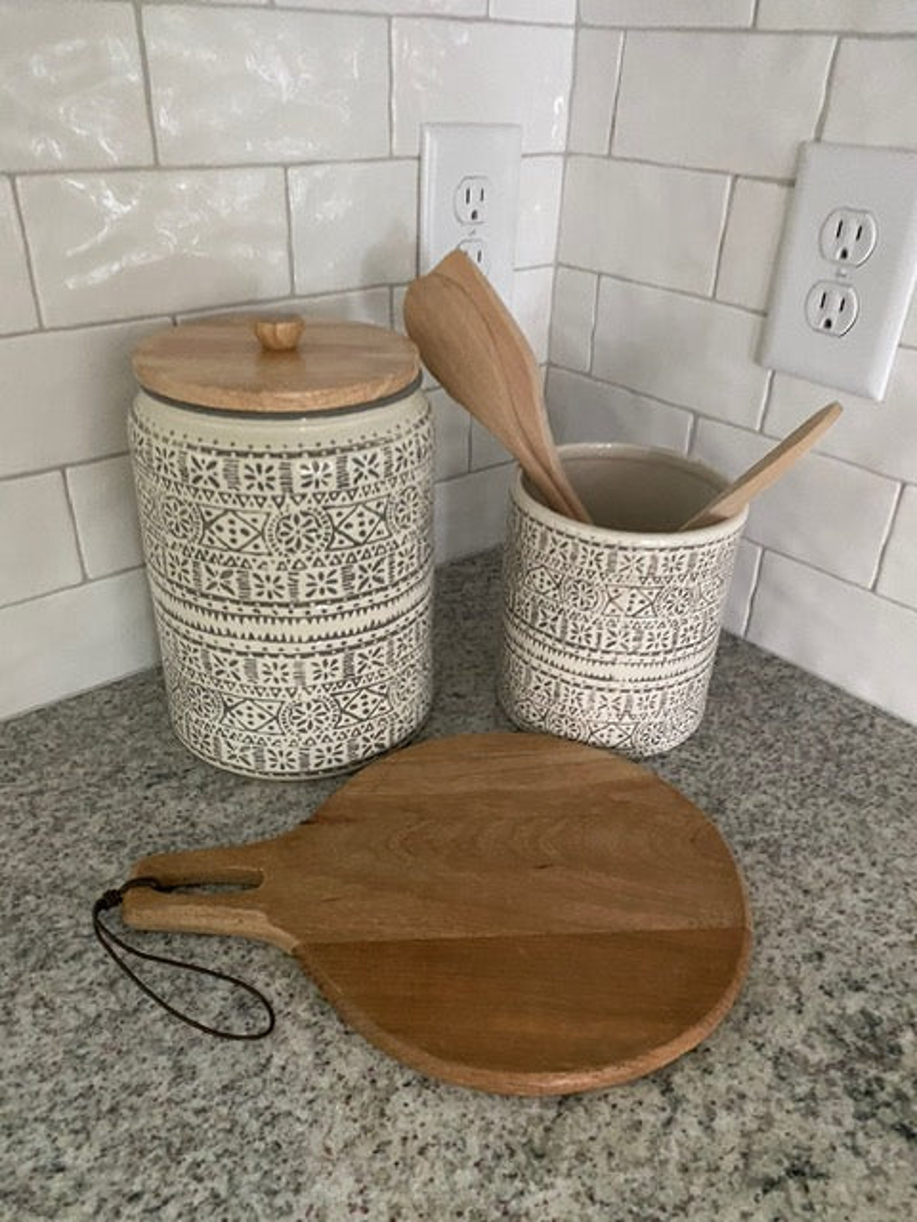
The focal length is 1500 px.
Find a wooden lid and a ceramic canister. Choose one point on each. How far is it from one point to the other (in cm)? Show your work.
Wooden lid: at (276, 363), depth ≈ 77.6 cm
Ceramic canister: at (287, 537), depth ≈ 76.8 cm
Difference in the image plane ≈ 9.0 cm
Depth difference = 77.6 - 76.8 = 0.8 cm
Distance = √(difference in the image plane² + depth difference²) = √(9.0² + 0.8²) = 9.0 cm
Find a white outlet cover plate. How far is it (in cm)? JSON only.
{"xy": [444, 182], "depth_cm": 97.6}
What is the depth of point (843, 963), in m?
0.773
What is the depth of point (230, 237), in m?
0.890
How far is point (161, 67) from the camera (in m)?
0.825
